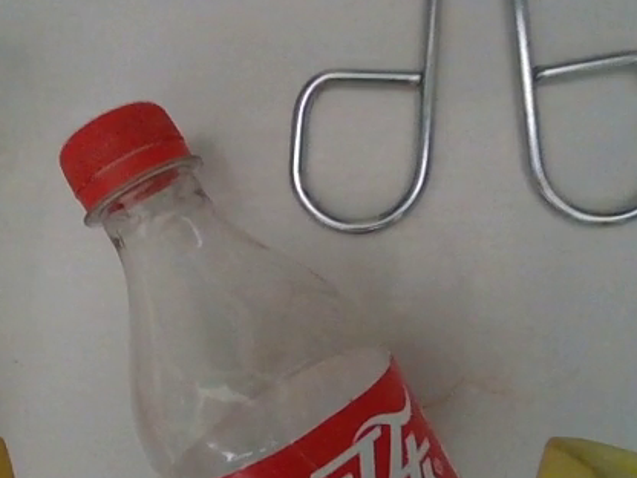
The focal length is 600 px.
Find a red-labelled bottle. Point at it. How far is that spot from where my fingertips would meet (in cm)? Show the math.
Where the fingertips would meet: pixel (275, 468), depth ≈ 9.4 cm
Red-labelled bottle: pixel (285, 408), depth ≈ 12.2 cm
Ahead = object depth - fingertip depth = 12.2 - 9.4 = 2.8 cm
Right of the fingertips ≈ 0.2 cm
Down from the fingertips ≈ -0.2 cm
Total distance = √(ahead² + right² + down²) = √(2.8² + 0.2² + (-0.2)²) = 2.8 cm
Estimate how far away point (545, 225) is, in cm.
17.0
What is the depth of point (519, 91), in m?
0.17
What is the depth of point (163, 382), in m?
0.14
